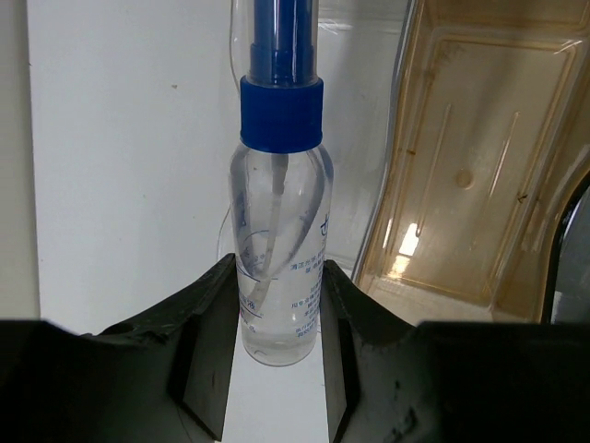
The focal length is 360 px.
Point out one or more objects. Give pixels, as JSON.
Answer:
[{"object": "small clear bottle", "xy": [277, 249]}]

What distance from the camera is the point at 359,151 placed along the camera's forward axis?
0.219 m

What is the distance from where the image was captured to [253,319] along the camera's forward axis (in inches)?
5.16

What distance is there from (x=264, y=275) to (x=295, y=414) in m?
0.238

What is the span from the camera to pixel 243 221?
0.368 feet

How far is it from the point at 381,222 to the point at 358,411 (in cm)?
16.8

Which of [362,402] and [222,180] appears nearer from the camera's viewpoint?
[362,402]

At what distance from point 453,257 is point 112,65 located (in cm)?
27.4

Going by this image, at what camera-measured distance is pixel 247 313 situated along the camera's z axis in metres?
0.132

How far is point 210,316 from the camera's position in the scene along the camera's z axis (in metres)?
0.093

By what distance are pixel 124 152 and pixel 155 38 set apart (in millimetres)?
91

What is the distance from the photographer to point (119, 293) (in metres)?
0.343

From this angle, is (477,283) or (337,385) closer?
(337,385)

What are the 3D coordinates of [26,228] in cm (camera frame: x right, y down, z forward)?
(-26.7, 0.4, 35.6)

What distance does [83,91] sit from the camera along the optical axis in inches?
11.20

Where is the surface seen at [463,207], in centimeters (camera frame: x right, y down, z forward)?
(9.7, -1.0, 20.8)

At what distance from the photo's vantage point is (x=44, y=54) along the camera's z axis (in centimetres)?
28.7

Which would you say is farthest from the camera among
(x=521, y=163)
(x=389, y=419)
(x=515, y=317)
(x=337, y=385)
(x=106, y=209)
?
(x=106, y=209)
